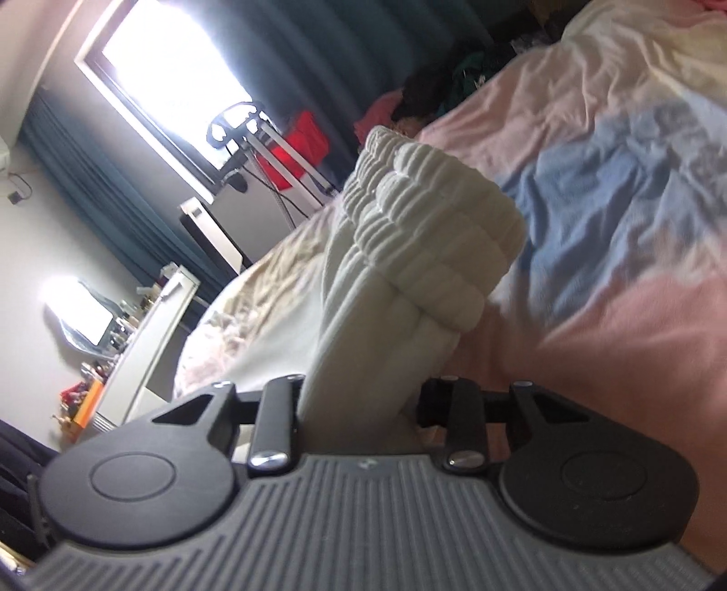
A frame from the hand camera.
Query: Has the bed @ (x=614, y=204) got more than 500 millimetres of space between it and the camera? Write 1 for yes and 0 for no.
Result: 0
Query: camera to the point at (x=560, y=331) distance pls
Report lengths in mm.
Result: 207 millimetres
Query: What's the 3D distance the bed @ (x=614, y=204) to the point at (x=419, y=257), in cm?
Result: 26.0 centimetres
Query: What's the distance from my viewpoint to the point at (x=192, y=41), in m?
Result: 1.297 metres
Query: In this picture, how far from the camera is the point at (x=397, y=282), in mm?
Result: 88 millimetres
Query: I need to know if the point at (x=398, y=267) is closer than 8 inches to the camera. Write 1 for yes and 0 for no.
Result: 1
